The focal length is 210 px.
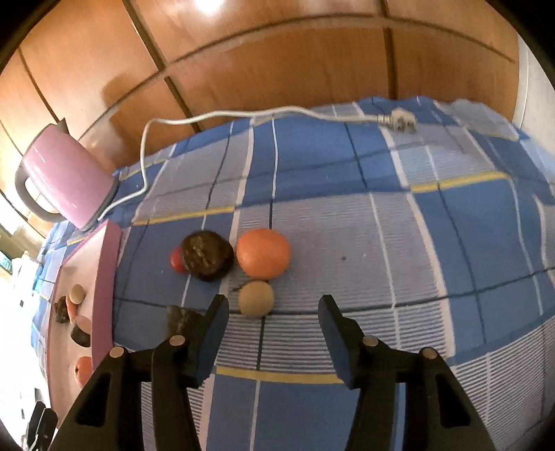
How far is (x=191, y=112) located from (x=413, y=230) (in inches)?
16.37

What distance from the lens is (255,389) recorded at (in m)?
0.12

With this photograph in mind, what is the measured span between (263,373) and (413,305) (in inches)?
4.53

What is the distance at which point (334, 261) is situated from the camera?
0.16 meters

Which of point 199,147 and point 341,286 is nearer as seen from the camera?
point 341,286

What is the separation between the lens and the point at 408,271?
0.14 meters

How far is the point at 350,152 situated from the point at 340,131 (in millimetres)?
30

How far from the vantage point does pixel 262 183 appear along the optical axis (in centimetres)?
23.1

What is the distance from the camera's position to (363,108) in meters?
0.27

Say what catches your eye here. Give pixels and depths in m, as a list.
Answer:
- plug [398, 121]: 0.208 m
- pale ball [255, 298]: 0.141 m
- red tomato [176, 260]: 0.179 m
- blue checked cloth [381, 226]: 0.163 m

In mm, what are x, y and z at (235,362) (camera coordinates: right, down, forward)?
(-27, 87, 136)

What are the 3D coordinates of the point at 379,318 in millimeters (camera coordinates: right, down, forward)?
(73, 52, 126)

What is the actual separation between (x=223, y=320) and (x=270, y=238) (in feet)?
0.23

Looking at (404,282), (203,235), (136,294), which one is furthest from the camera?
(136,294)

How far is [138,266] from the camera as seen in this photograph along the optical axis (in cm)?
21.6

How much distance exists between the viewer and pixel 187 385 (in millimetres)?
57

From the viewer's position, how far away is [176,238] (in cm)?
22.2

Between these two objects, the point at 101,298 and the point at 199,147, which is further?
the point at 199,147
